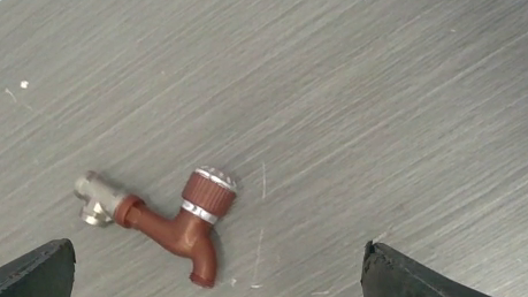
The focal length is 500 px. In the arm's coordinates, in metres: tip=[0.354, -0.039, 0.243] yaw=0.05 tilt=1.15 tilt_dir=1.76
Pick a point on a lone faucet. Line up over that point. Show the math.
Lone faucet: at (160, 223)
Where the gripper would land: (313, 295)
Error right in the image ≈ -0.110 m
Error up in the image ≈ 0.055 m
Image right, in the arm's axes = (cos(yaw), sin(yaw)) = (cos(0.05), sin(0.05)) = (0.999, 0.050)
Image up, in the arm's axes = (-sin(yaw), cos(yaw)) = (-0.050, 0.999)
Move = error right * image right + error up * image up = -0.110 * (0.999, 0.050) + 0.055 * (-0.050, 0.999) = (-0.113, 0.049) m
New position = tip + move = (0.354, -0.039) + (-0.113, 0.049) = (0.241, 0.010) m
Length of the move = sqrt((-0.113)^2 + 0.049^2) = 0.123 m
Lined up already (within 0.02 m)? 0.123 >= 0.02, so no
